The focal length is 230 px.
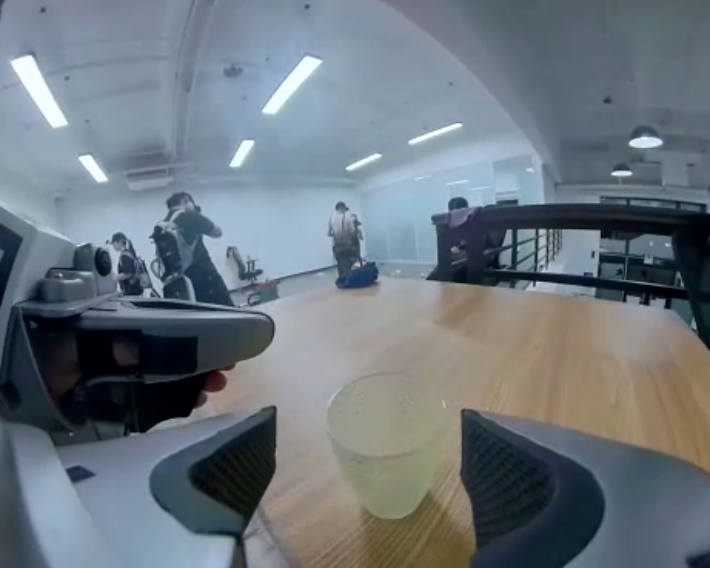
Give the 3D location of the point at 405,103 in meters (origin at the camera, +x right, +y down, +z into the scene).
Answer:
(0.903, -3.362, 3.687)

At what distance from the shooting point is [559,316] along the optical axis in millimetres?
419

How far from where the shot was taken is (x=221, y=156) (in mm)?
4509

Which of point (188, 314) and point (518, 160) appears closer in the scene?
point (188, 314)

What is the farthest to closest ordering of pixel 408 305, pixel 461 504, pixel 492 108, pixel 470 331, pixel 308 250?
1. pixel 308 250
2. pixel 492 108
3. pixel 408 305
4. pixel 470 331
5. pixel 461 504

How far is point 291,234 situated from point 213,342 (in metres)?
6.283

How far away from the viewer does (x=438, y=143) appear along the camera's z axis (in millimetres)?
4599

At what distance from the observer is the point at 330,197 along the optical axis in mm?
6326

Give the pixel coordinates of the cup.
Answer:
(387, 442)

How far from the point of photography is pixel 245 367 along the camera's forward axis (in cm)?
41.3

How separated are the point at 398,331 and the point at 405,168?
19.107ft

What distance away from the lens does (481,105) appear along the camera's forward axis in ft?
11.227

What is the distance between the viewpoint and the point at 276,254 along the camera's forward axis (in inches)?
232.24

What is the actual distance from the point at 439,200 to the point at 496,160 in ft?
4.960

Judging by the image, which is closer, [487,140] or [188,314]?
[188,314]

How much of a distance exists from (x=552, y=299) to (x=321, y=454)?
0.679 m

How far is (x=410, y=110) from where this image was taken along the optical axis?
3.884m

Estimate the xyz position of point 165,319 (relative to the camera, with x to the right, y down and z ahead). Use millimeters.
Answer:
(-93, 16, 96)
